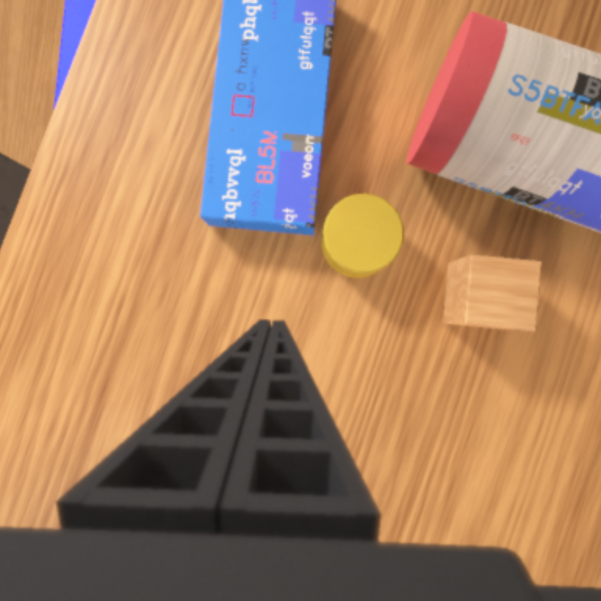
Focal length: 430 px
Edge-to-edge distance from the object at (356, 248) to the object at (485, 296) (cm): 3.1 cm
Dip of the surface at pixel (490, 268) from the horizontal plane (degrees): 0 degrees
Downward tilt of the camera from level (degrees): 88 degrees
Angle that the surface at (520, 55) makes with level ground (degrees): 10 degrees
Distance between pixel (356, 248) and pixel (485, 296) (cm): 6.4 cm
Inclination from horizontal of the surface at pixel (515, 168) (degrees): 61 degrees
